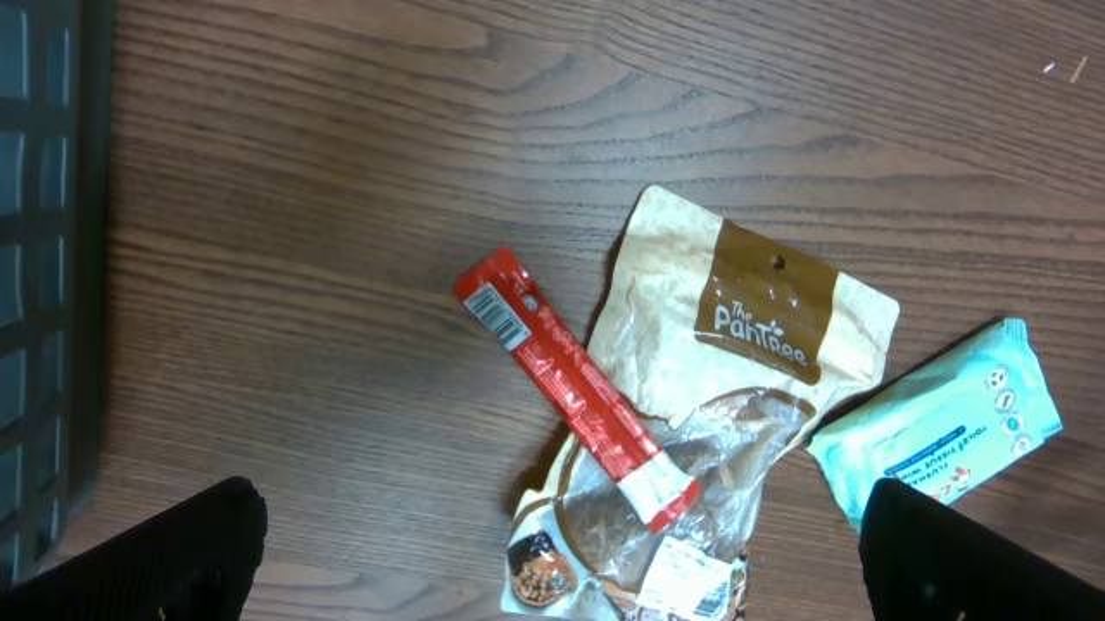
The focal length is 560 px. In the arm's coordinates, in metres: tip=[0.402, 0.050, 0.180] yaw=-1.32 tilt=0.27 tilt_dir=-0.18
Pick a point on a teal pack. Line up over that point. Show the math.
Teal pack: pixel (964, 414)
Going straight down, the gripper lands at: (510, 306)
Error right in the image ≈ 0.239 m
Error up in the image ≈ -0.060 m
Image right, in the arm's axes = (cos(yaw), sin(yaw)) = (cos(-1.32), sin(-1.32)) = (0.248, -0.969)
Image up, in the arm's axes = (-sin(yaw), cos(yaw)) = (0.969, 0.248)
Move = error right × image right + error up × image up = 0.239 × (0.248, -0.969) + (-0.060) × (0.969, 0.248) = (0.001, -0.246) m
Target = tip + move = (0.402, 0.050) + (0.001, -0.246) = (0.403, -0.196) m
Length of the move = √(0.001² + (-0.246)²) = 0.246 m
Lined up already (within 0.02 m)? 0.246 ≥ 0.02, so no
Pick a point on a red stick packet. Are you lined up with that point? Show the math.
Red stick packet: pixel (496, 290)
Going straight down, the gripper lands at: (510, 306)
Error right in the image ≈ -0.007 m
Error up in the image ≈ 0.008 m
Image right, in the arm's axes = (cos(yaw), sin(yaw)) = (cos(-1.32), sin(-1.32)) = (0.248, -0.969)
Image up, in the arm's axes = (-sin(yaw), cos(yaw)) = (0.969, 0.248)
Move = error right × image right + error up × image up = -0.007 × (0.248, -0.969) + 0.008 × (0.969, 0.248) = (0.006, 0.009) m
Target = tip + move = (0.402, 0.050) + (0.006, 0.009) = (0.408, 0.059) m
Length of the move = √(0.006² + 0.009²) = 0.011 m
Lined up (within 0.02 m)? 0.011 < 0.02, so yes
